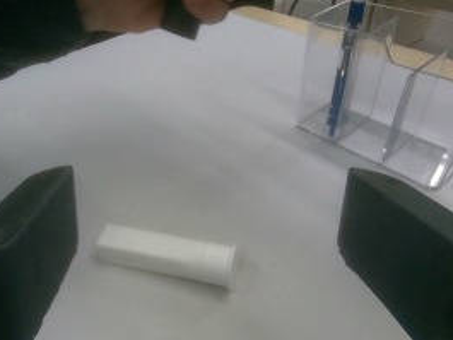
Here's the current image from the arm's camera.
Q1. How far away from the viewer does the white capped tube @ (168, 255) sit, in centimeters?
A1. It's about 22.6 cm away.

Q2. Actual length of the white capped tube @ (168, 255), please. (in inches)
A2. Looks like 3.5 in.

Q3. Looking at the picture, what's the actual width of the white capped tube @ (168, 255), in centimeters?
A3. Around 2.5 cm across.

